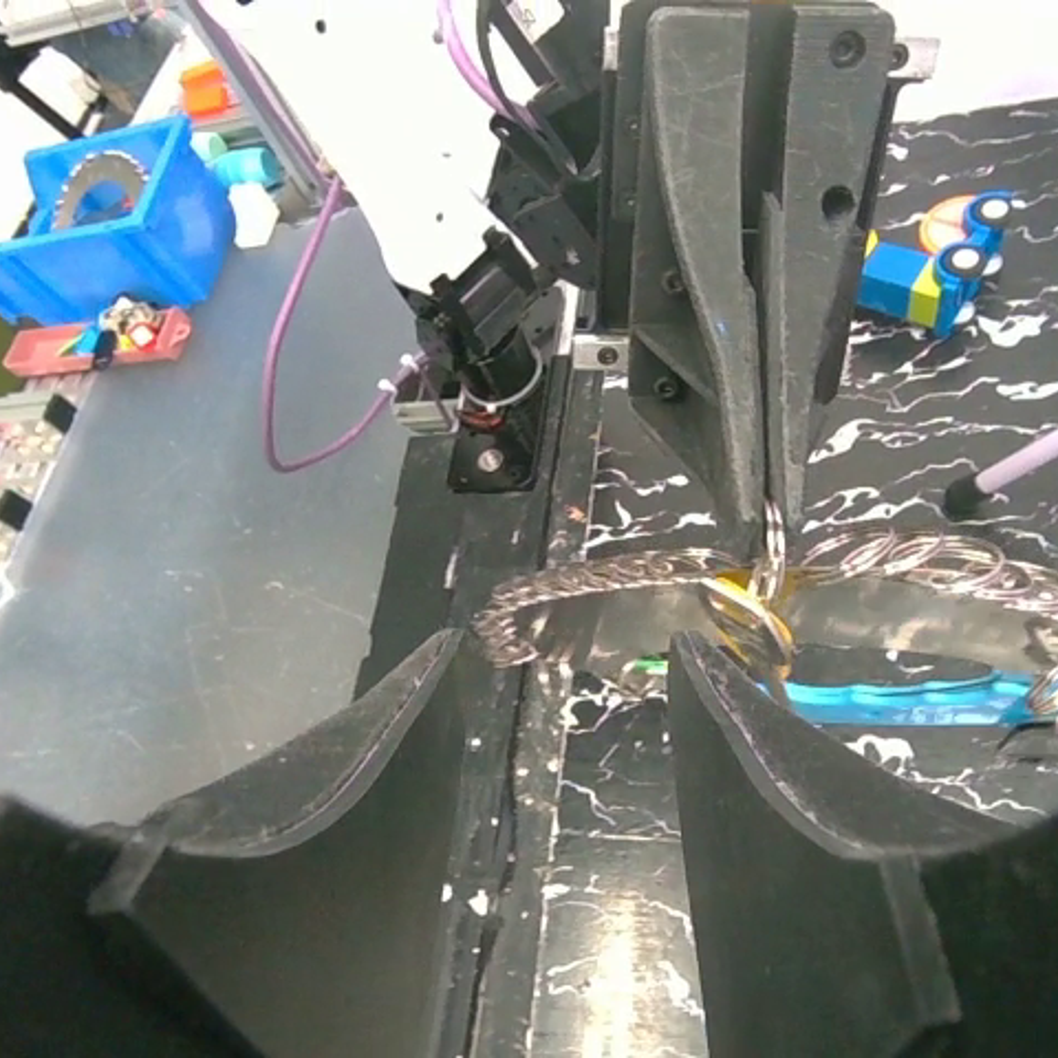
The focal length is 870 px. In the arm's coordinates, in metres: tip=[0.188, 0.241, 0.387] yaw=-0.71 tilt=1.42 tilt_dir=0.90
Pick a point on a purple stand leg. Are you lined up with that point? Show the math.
Purple stand leg: at (1043, 452)
Where the gripper would land, going straight down: (755, 934)
Error right in the image ≈ 0.188 m
Error up in the image ≈ 0.229 m
Image right, in the arm's axes = (cos(yaw), sin(yaw)) = (cos(-0.71), sin(-0.71)) = (0.758, -0.652)
Image up, in the arm's axes = (-sin(yaw), cos(yaw)) = (0.652, 0.758)
Move = error right * image right + error up * image up = 0.188 * (0.758, -0.652) + 0.229 * (0.652, 0.758) = (0.292, 0.051) m
Target = tip + move = (0.188, 0.241) + (0.292, 0.051) = (0.480, 0.292) m
Length of the move = sqrt(0.292^2 + 0.051^2) = 0.296 m
Lined up (within 0.02 m)? 0.296 >= 0.02, so no
